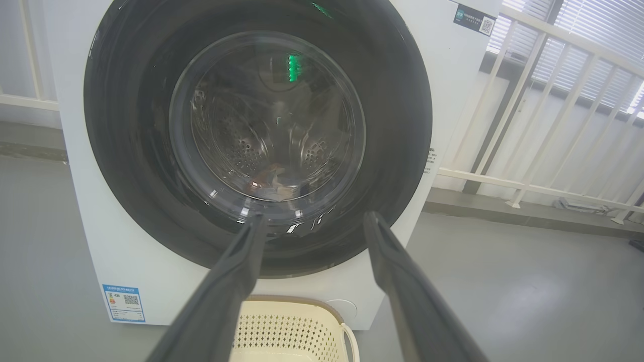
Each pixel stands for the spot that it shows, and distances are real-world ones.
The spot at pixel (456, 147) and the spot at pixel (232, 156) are 141.2 centimetres apart.
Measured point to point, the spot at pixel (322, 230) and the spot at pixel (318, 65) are 26.3 centimetres apart.
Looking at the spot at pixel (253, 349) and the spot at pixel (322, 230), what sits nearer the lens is the spot at pixel (322, 230).
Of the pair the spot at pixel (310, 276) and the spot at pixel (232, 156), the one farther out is the spot at pixel (310, 276).
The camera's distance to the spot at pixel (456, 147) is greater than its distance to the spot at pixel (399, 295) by 137.5 centimetres.
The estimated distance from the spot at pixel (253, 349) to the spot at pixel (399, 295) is 59.6 centimetres.
